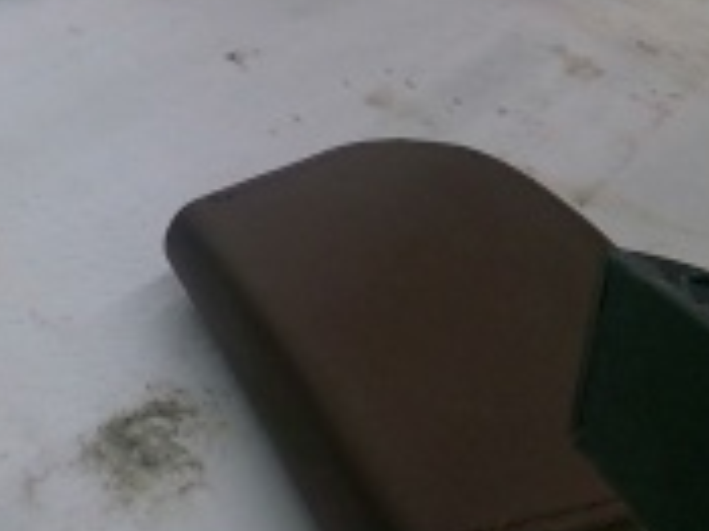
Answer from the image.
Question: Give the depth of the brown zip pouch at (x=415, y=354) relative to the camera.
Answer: Approximately 18 cm.

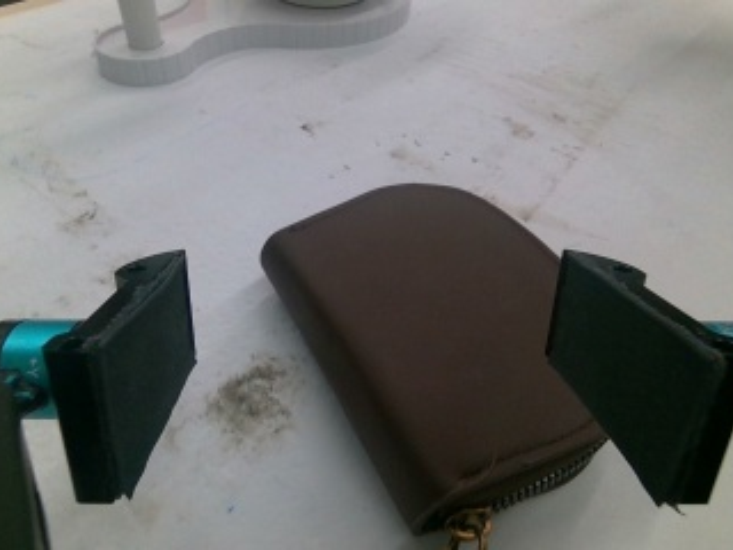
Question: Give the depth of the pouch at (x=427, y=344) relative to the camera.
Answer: Approximately 14 cm.

